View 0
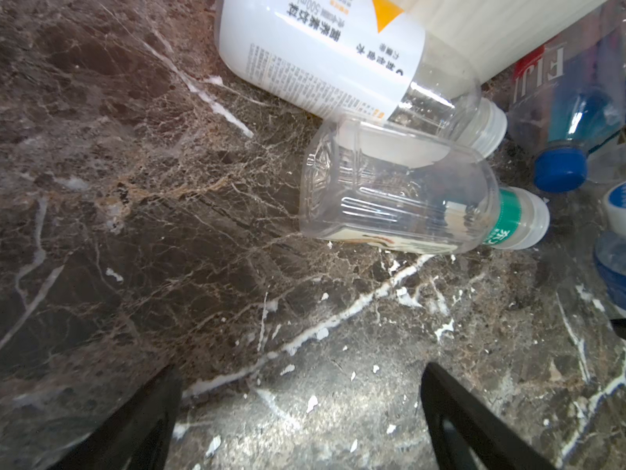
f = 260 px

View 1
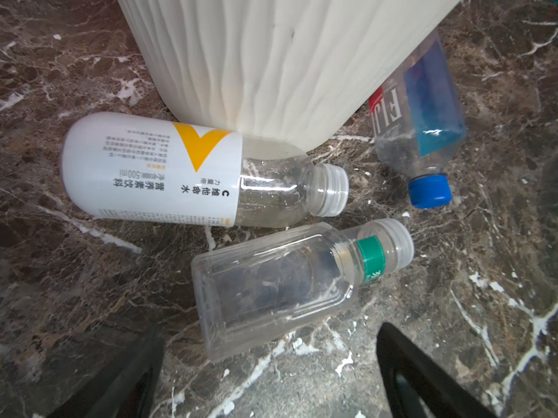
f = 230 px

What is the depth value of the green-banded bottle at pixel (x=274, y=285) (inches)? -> ~6 inches
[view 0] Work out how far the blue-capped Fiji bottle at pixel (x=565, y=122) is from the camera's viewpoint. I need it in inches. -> ~8 inches
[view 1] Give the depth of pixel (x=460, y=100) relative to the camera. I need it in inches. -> ~12 inches
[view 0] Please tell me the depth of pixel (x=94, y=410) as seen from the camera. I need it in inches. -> ~5 inches
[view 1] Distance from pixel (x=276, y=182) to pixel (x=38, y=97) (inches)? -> ~9 inches
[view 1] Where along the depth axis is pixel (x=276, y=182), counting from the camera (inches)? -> ~6 inches
